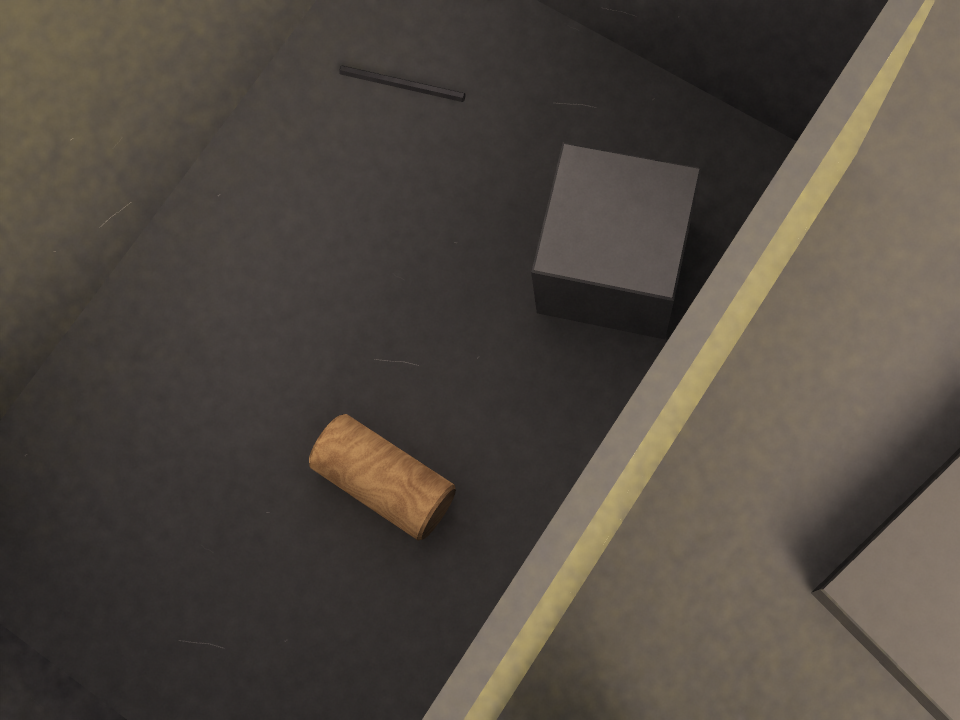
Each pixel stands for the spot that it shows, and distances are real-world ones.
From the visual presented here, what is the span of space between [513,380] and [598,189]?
0.301ft

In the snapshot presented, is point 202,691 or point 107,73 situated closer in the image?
point 107,73

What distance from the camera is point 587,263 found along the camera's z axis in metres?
0.465

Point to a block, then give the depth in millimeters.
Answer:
[614, 239], 467 millimeters

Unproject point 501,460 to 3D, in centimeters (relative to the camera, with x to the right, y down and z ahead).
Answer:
(0.9, 4.2, 50.5)

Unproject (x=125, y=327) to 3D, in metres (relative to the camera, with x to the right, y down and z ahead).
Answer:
(-0.157, -0.014, 0.535)

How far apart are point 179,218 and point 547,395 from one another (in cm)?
18.6

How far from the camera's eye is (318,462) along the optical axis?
1.603 ft

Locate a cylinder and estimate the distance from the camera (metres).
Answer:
(381,476), 0.481 metres

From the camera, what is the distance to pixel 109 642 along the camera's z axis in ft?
1.640

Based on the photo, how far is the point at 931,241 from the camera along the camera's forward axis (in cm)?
51.7

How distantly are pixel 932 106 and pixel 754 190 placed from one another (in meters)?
0.089

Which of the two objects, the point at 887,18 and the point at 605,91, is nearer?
the point at 887,18

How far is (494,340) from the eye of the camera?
20.43 inches

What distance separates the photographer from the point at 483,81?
21.69 inches

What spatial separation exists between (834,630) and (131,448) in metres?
0.303

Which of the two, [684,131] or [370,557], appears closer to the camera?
[370,557]

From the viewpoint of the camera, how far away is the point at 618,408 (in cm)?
50.7

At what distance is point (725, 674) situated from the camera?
0.479m
